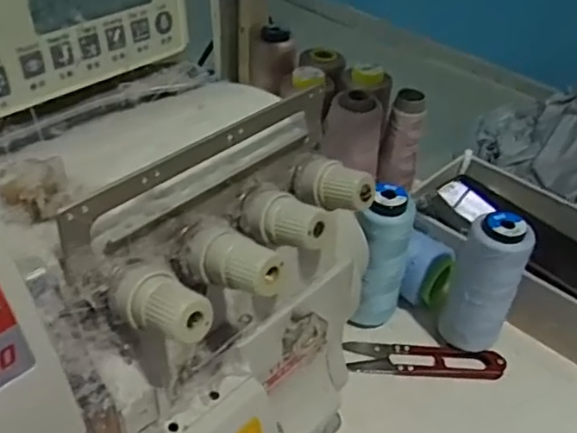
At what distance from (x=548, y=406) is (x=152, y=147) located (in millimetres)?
332

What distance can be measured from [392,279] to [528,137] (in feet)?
5.477

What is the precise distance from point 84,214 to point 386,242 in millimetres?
252

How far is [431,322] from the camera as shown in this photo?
0.482 m

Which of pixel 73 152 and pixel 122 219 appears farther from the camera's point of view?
pixel 73 152

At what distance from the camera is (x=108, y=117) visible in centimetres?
29.6

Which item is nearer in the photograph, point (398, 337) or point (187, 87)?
point (187, 87)

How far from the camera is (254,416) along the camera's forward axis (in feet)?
0.968

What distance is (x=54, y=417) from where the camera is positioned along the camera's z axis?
0.630 feet

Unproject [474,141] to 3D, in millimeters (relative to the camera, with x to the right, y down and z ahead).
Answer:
(623, -250, 2132)

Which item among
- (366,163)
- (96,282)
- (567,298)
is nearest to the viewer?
(96,282)

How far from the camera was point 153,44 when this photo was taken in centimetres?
30.2

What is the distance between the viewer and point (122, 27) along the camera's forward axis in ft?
0.941

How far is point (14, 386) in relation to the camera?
177 millimetres

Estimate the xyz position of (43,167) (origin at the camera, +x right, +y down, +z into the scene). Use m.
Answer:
(-0.090, -0.018, 0.230)

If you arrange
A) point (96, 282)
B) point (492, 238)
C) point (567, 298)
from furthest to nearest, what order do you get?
point (567, 298) → point (492, 238) → point (96, 282)

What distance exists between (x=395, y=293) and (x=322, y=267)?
0.512 ft

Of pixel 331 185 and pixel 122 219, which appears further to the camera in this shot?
pixel 331 185

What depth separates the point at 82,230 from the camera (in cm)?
20.7

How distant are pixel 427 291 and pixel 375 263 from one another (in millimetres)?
71

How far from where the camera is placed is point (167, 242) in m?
0.238

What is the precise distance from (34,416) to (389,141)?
0.418m

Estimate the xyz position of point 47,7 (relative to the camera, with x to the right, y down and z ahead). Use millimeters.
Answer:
(-98, -84, 257)
